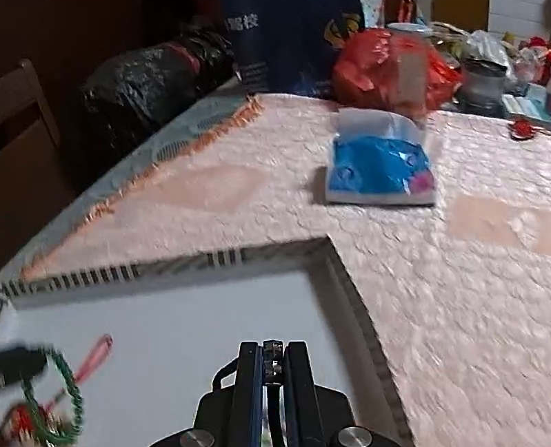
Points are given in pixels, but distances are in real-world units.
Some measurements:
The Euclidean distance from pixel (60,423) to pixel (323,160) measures 47 centimetres.
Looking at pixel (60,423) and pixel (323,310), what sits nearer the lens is pixel (60,423).
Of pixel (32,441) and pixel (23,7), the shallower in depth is pixel (32,441).
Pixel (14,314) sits 37 centimetres from the camera.
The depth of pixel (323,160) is 60 centimetres.
